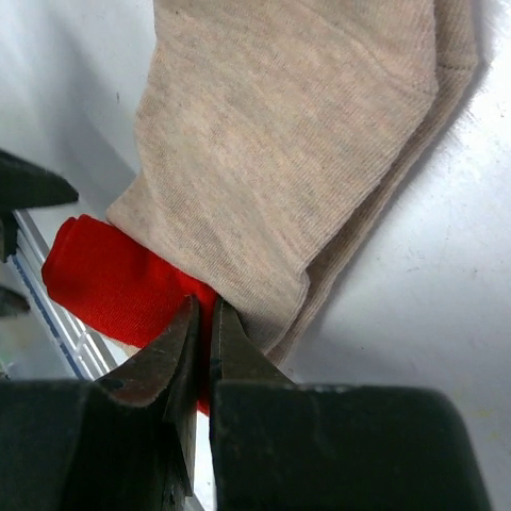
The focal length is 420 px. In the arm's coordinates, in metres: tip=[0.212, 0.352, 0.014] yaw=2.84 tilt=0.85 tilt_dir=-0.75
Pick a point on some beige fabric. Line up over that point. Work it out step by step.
Beige fabric: pixel (282, 106)
Spot straight below the gripper: (223, 297)
Gap right in the picture ≈ 0.027 m
Gap up in the picture ≈ 0.072 m
Picture right, in the arm's axes = (cos(yaw), sin(yaw)) = (cos(2.84), sin(2.84)) = (-0.955, 0.297)
Picture up, in the arm's axes = (-sin(yaw), cos(yaw)) = (-0.297, -0.955)
Move = gap right · picture right + gap up · picture up = 0.027 · (-0.955, 0.297) + 0.072 · (-0.297, -0.955) = (-0.047, -0.061) m
Goal = tip + move = (0.212, 0.352) + (-0.047, -0.061) = (0.165, 0.291) m
Distance to move = √((-0.047)² + (-0.061)²) = 0.077 m
Lined up before the move (within 0.02 m)? 0.077 ≥ 0.02, so no
